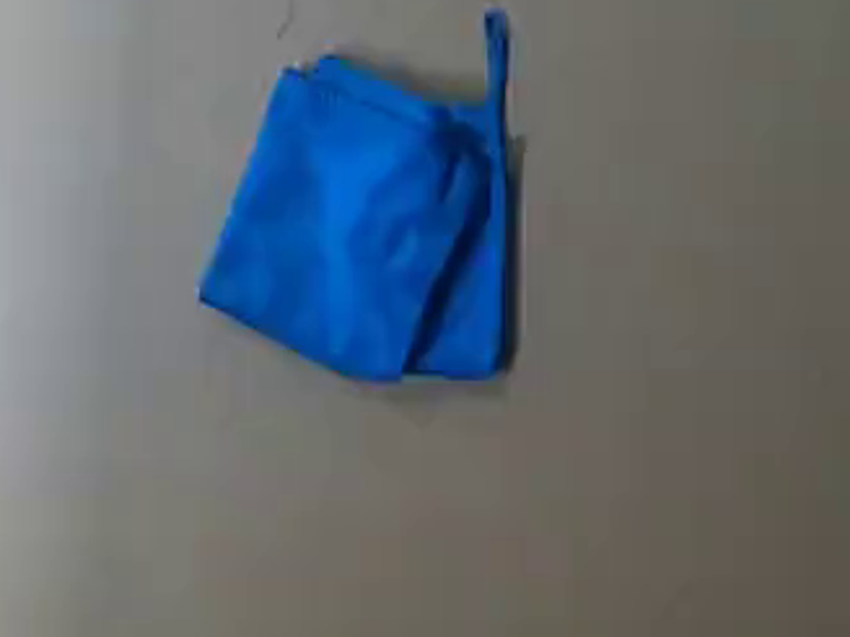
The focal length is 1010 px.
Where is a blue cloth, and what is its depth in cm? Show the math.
Position in the image: (371, 229)
Edge pixels: (357, 60), (357, 379)
Apparent size = 379 - 60 = 319 px
Physical size ≈ 16.5 cm
Distance = focal length × physical size / apparent size = 1010 × 16.5 / 319 = 52.2 cm
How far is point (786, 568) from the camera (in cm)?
58.0
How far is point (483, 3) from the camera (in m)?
0.510
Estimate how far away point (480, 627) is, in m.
0.597
